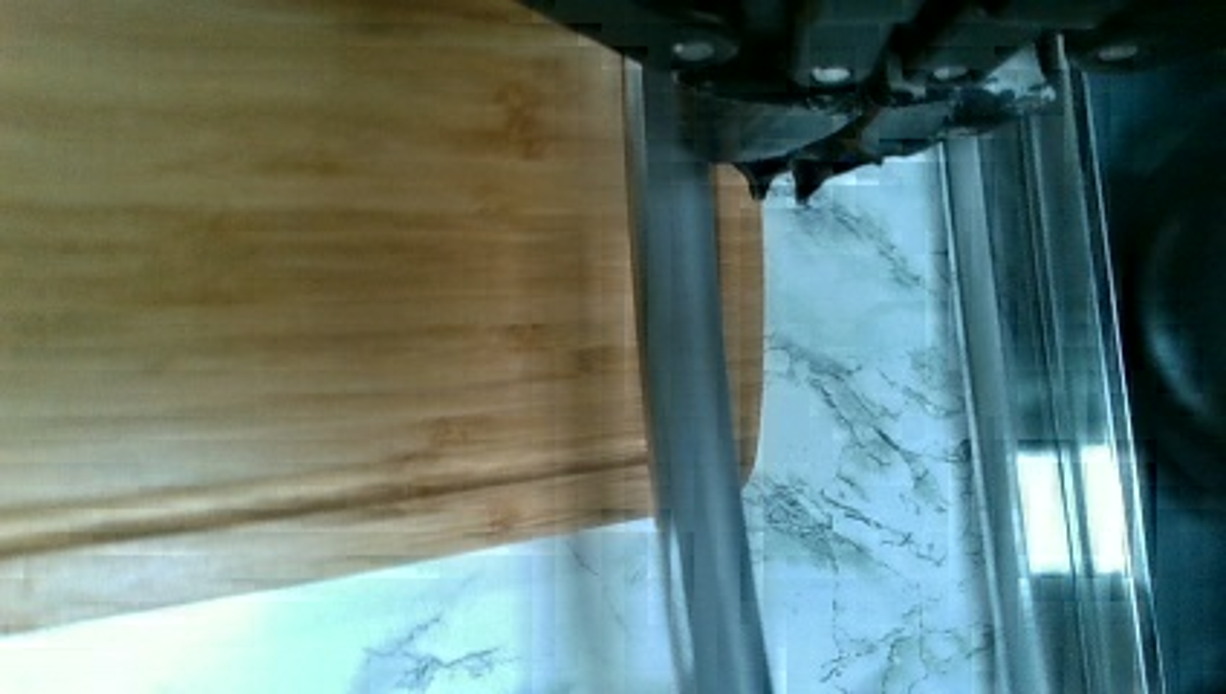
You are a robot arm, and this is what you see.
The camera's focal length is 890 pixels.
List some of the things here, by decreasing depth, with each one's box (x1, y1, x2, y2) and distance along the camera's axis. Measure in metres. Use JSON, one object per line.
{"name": "shiny metal strip", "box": [943, 69, 1162, 694], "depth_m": 0.309}
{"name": "wooden cutting board", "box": [0, 0, 760, 630], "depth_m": 0.204}

